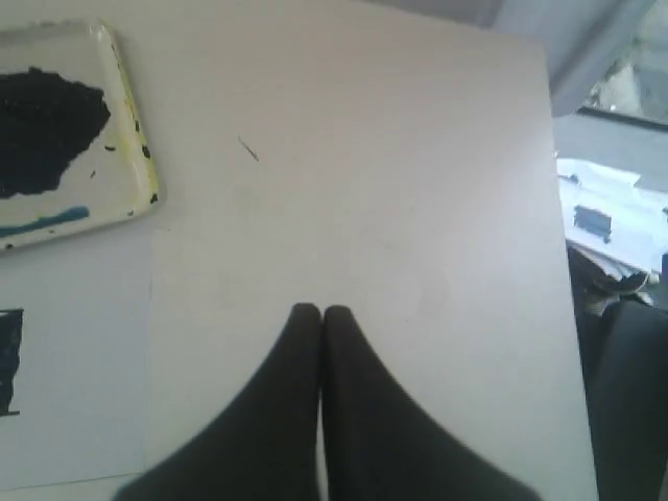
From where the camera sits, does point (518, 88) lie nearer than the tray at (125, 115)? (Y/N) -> N
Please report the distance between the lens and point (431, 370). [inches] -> Roughly 18 inches from the viewpoint.
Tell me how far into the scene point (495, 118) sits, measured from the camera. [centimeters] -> The camera is 60 centimeters from point (495, 118).
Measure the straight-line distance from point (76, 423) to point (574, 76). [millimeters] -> Approximately 810 millimeters.
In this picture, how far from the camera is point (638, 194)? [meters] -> 1.36 meters.
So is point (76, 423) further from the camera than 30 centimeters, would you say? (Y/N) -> Y
